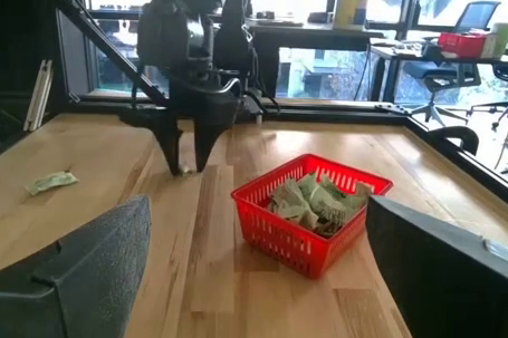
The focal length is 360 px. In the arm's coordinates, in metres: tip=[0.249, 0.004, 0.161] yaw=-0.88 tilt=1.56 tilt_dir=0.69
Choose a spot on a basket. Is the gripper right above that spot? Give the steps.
Basket: at (306, 251)
Going straight down, the gripper lands: below the image
Error right in the image ≈ 0.061 m
Error up in the image ≈ 0.168 m
Image right, in the arm's axes = (cos(yaw), sin(yaw)) = (cos(-0.88), sin(-0.88)) = (0.637, -0.771)
Image up, in the arm's axes = (-sin(yaw), cos(yaw)) = (0.771, 0.637)
Move = error right × image right + error up × image up = 0.061 × (0.637, -0.771) + 0.168 × (0.771, 0.637) = (0.168, 0.060) m
New position = tip + move = (0.249, 0.004) + (0.168, 0.060) = (0.417, 0.064) m
Length of the move = √(0.168² + 0.060²) = 0.178 m
Lined up (within 0.02 m)? 0.178 ≥ 0.02, so no
